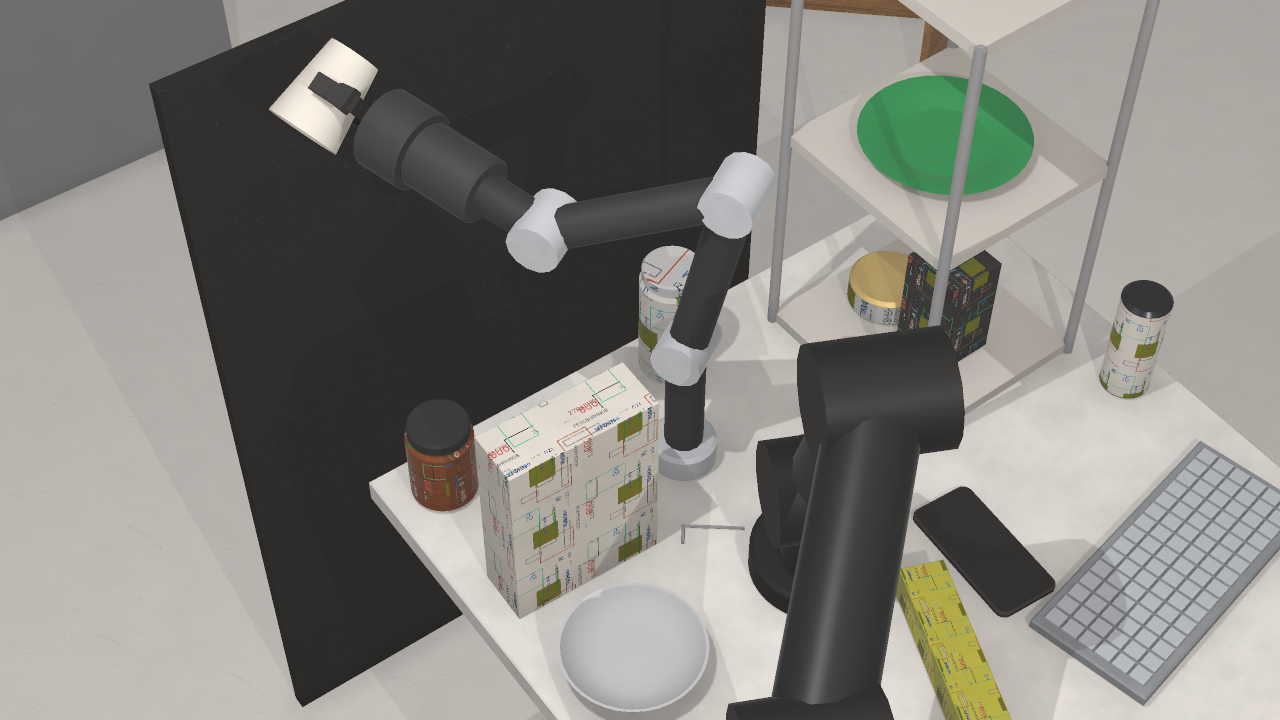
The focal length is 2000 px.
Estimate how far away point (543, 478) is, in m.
1.790
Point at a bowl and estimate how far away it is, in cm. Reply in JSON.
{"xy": [633, 647], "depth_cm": 190.0}
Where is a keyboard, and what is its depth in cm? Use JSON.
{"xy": [1166, 573], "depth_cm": 194.2}
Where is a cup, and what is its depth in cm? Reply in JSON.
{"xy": [317, 108], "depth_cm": 185.5}
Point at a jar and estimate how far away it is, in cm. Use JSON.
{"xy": [441, 455], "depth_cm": 194.0}
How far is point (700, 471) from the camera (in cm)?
202.7
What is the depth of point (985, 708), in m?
1.815
